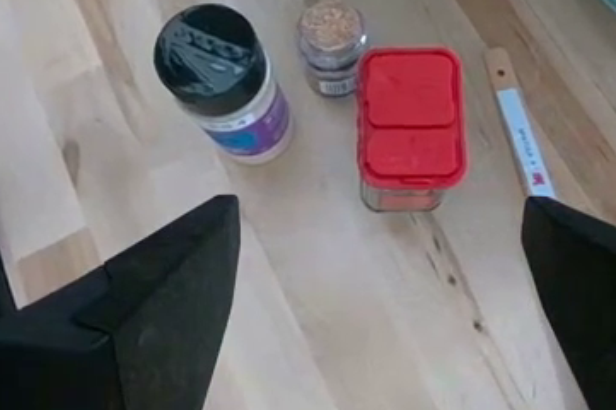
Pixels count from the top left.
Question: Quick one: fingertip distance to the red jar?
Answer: Looks like 140 millimeters.

